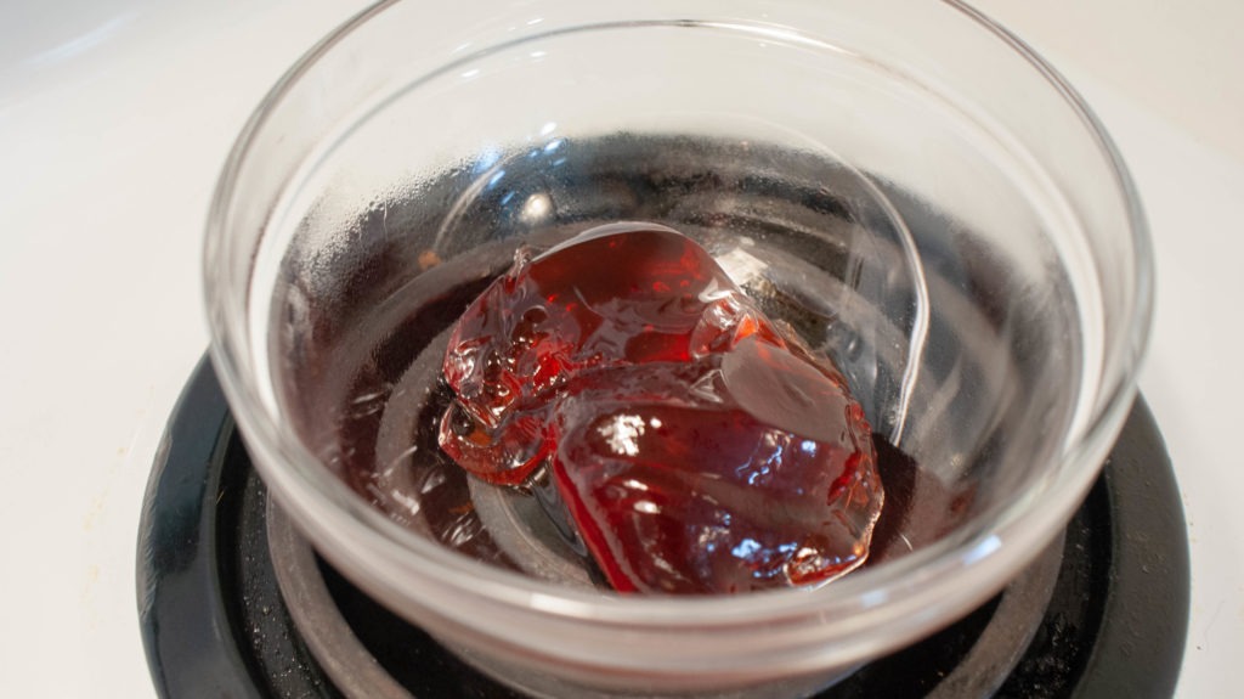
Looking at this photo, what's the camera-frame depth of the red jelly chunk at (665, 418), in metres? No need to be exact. 0.30
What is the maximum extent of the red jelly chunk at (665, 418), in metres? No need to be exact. 0.09
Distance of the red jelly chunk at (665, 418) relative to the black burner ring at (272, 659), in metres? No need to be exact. 0.08
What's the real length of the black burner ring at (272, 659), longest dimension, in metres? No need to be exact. 0.19
